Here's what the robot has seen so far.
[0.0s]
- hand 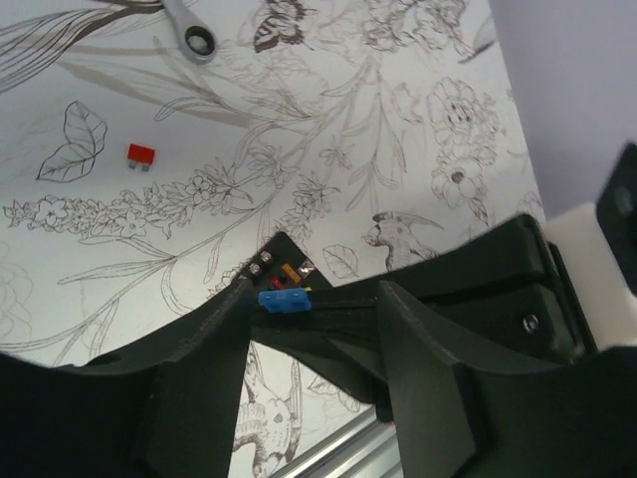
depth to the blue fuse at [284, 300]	156 millimetres
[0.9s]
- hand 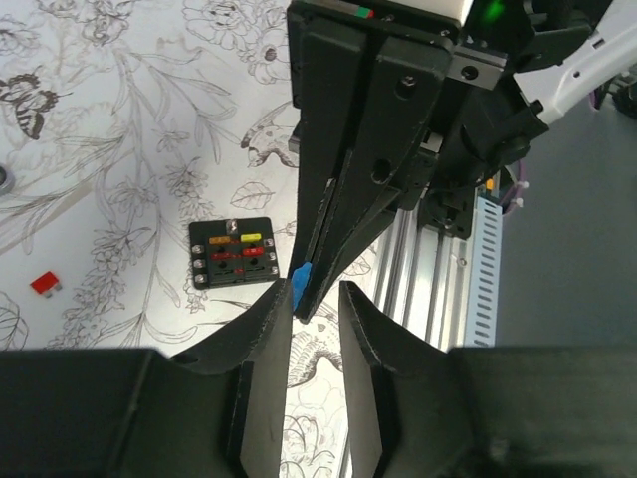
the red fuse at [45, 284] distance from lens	344 millimetres
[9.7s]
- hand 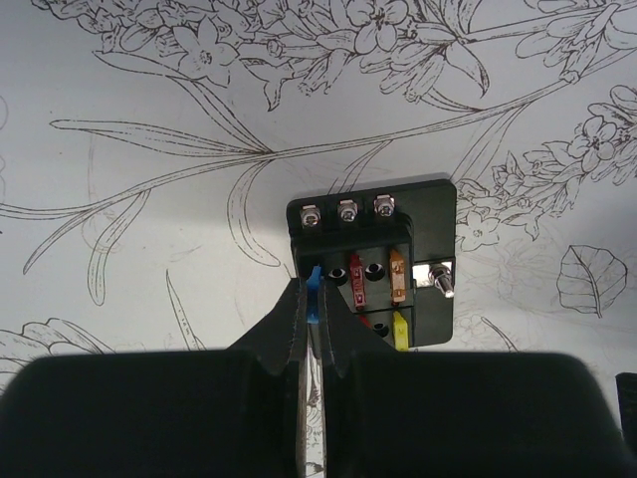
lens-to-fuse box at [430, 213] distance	162 millimetres
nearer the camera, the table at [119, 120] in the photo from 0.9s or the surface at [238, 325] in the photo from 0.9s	the surface at [238, 325] in the photo from 0.9s
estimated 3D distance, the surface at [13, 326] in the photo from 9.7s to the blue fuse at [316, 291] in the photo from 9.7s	160 millimetres
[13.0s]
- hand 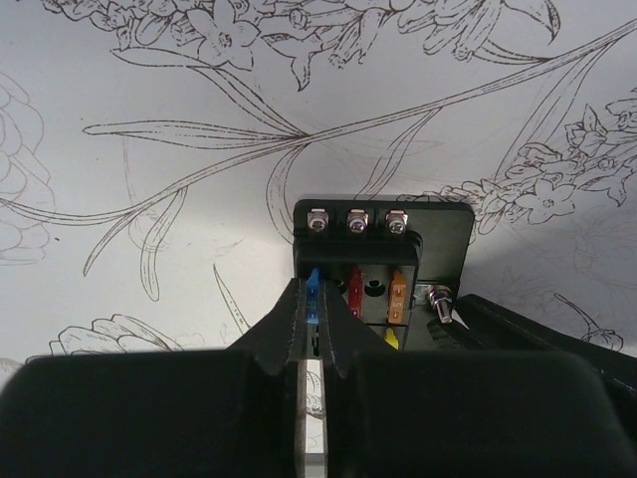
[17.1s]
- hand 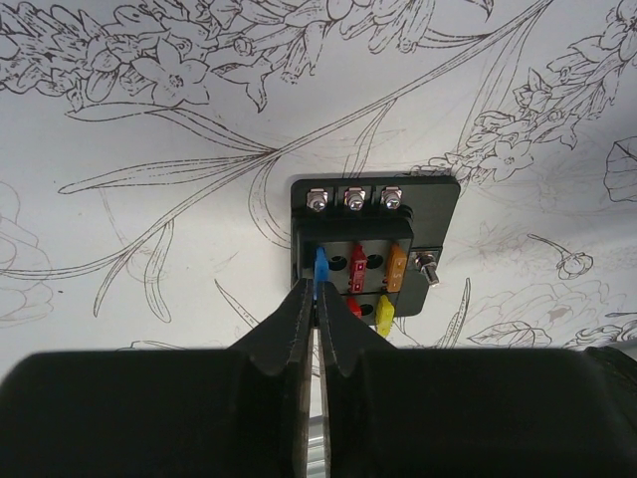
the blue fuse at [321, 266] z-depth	148 millimetres
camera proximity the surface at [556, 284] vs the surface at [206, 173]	the surface at [206, 173]
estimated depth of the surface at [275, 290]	195 millimetres
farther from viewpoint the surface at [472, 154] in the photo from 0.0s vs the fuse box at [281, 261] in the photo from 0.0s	the surface at [472, 154] in the photo from 0.0s
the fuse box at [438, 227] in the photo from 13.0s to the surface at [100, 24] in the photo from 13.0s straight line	137 millimetres
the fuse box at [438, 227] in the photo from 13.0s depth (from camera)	153 millimetres
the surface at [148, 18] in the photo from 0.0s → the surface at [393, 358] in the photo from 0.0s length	345 millimetres
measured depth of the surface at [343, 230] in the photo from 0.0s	407 millimetres
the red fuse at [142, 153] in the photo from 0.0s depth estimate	312 millimetres
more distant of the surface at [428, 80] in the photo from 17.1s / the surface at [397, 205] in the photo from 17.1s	the surface at [397, 205] in the photo from 17.1s
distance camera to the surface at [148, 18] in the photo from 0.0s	324 millimetres
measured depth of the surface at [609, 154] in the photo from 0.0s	534 millimetres
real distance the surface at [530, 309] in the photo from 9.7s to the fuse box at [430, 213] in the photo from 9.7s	82 millimetres
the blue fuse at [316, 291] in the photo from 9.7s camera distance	130 millimetres
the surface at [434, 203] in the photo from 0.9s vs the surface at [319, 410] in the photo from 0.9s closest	the surface at [319, 410] in the photo from 0.9s
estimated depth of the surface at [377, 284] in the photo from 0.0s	165 millimetres
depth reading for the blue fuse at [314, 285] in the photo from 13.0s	142 millimetres
